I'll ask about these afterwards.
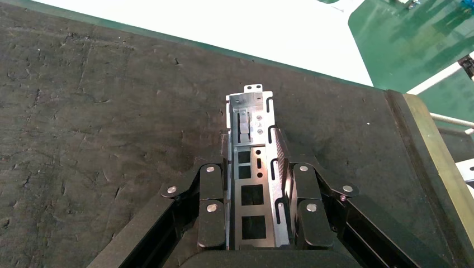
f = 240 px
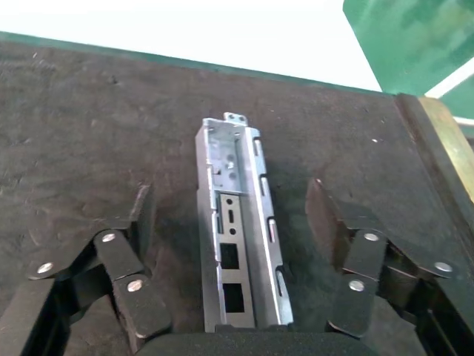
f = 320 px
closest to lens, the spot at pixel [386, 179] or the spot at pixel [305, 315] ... The spot at pixel [305, 315]
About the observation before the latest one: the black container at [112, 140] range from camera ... 16 centimetres
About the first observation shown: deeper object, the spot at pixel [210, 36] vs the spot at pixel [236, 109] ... The spot at pixel [210, 36]
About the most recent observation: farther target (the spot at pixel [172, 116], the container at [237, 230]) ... The spot at pixel [172, 116]
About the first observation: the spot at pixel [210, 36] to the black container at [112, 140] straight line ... 22 centimetres
